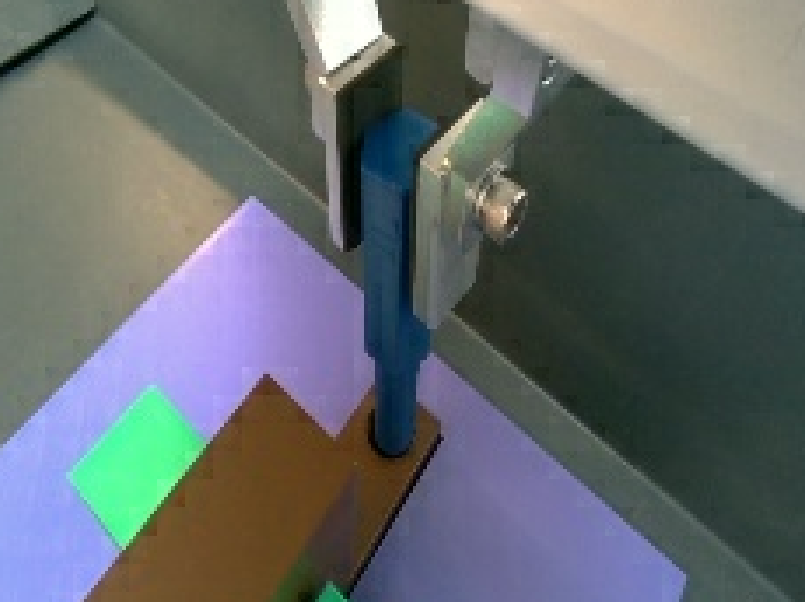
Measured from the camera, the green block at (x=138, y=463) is 6.0 inches away.
